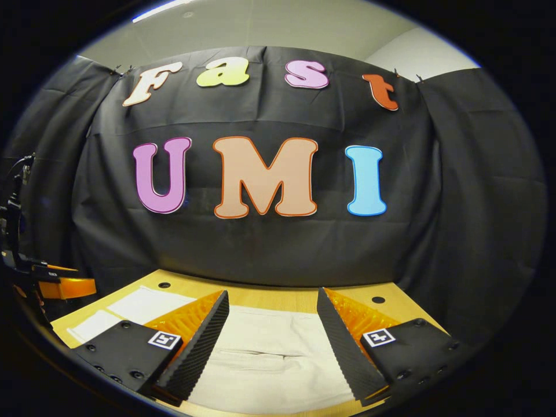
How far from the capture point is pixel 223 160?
564mm

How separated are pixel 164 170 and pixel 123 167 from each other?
0.728 ft

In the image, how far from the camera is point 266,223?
594mm

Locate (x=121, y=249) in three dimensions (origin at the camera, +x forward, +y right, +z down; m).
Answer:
(0.567, -0.671, 0.194)

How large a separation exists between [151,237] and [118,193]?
0.260 metres

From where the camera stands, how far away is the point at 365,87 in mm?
605

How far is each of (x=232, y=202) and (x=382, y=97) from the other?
853mm

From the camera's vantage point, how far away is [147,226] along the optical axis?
0.591 m

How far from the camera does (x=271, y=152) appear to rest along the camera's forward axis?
58.2 centimetres

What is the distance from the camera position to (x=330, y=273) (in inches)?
24.43

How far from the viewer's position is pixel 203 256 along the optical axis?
618 mm

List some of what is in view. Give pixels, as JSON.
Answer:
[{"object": "trousers", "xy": [271, 359]}]

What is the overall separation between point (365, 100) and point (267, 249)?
80.7 centimetres

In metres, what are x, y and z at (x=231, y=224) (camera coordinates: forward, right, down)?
(0.596, -0.153, 0.059)

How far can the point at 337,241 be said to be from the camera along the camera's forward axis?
0.604m
